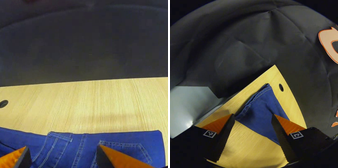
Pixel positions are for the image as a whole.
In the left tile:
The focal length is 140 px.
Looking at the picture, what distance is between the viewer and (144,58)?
1.389ft

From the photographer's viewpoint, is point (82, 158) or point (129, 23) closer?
point (82, 158)

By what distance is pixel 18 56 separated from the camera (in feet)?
1.559

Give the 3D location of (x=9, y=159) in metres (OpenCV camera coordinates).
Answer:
(-0.072, 0.086, 0.099)

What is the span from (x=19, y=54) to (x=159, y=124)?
0.556 metres

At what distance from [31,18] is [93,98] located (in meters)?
0.365

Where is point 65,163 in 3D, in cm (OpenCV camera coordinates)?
(-3.0, 18.1, 22.4)

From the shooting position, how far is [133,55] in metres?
0.421

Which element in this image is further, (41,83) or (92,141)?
(41,83)

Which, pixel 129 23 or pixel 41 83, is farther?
pixel 41 83

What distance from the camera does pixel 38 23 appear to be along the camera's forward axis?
1.208 ft

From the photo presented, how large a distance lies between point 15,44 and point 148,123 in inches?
21.05

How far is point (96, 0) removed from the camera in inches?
11.90

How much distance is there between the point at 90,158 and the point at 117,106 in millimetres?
218

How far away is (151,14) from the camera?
0.304m

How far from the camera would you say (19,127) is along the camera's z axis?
15.54 inches

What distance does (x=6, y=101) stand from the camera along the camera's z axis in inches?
20.75
